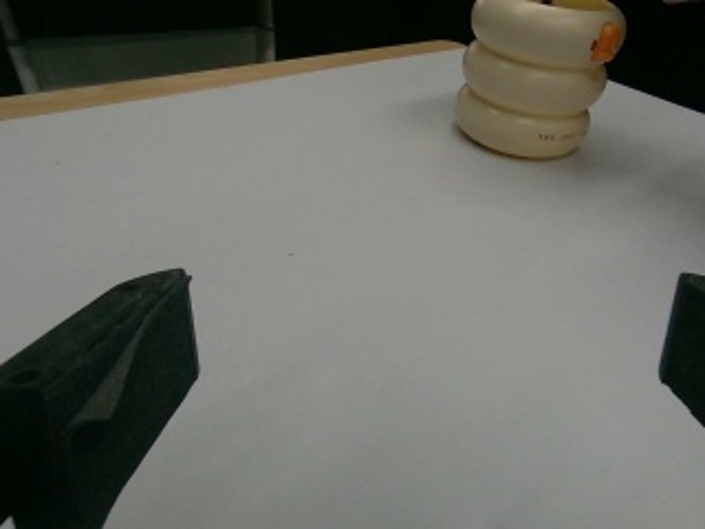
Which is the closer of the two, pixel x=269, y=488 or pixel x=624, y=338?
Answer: Pixel x=269, y=488.
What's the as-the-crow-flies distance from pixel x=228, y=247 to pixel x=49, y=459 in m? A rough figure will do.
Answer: About 0.19 m apart.
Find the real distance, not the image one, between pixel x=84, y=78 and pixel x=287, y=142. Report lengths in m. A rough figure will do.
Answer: Roughly 1.47 m in a straight line.
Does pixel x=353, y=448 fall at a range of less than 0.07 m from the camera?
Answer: nope
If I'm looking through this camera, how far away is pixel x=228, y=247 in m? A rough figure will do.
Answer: Around 0.25 m.
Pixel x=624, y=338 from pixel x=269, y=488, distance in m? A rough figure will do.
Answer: Around 0.17 m, point to point.
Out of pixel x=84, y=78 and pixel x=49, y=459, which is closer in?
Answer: Pixel x=49, y=459 sits closer.
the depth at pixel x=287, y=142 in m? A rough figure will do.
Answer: 0.34 m or so.
